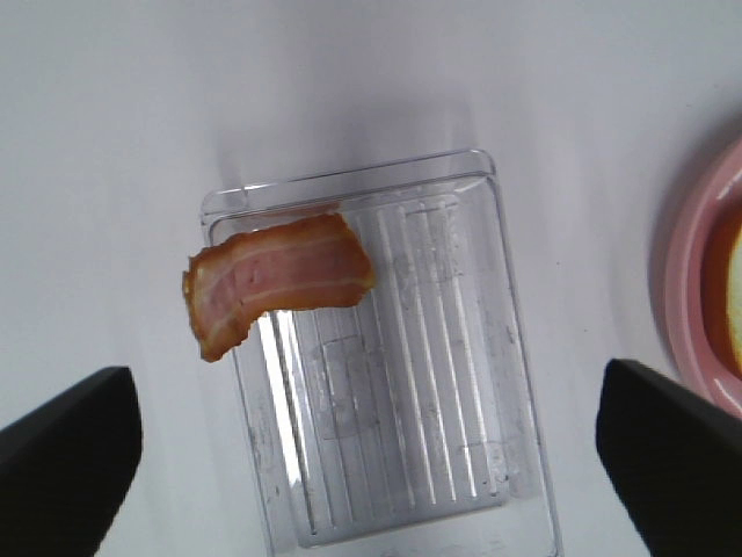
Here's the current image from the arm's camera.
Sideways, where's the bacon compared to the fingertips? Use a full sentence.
Compared with the fingertips, the bacon sits off to the side by 0.029 meters left.
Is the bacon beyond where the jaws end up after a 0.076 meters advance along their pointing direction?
yes
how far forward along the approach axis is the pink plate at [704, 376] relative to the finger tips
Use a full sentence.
Projected onto the approach axis, the distance from the fingertips to the pink plate comes to 0.156 meters.
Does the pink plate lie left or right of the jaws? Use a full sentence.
The lateral correction needed for the pink plate is to the right.
